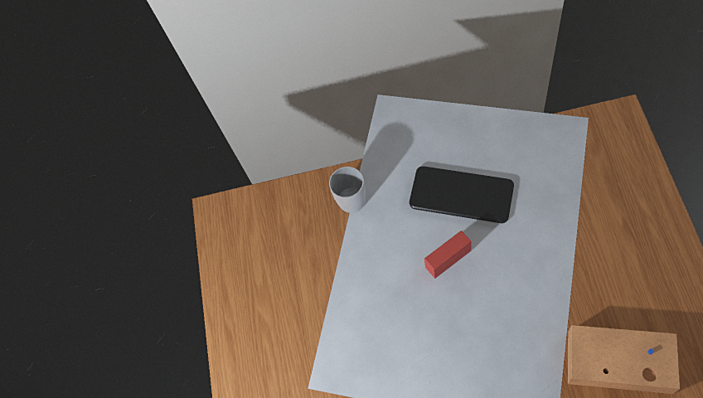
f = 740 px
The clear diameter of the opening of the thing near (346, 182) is 4.7 centimeters.
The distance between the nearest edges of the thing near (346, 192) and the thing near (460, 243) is 12.8 centimeters.
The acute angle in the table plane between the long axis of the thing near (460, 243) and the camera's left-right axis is 36 deg.
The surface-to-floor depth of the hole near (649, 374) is 0.7 centimeters.
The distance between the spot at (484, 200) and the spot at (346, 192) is 20.3 centimeters.
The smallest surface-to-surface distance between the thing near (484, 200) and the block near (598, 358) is 17.5 centimeters.
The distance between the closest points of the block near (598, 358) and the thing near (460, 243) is 17.0 centimeters.
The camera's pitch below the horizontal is 63 deg.
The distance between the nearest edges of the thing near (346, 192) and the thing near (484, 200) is 6.4 centimeters.
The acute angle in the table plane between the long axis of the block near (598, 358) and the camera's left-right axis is 7 deg.
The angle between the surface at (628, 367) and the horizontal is 0 deg.
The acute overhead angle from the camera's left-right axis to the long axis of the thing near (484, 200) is 14 deg.
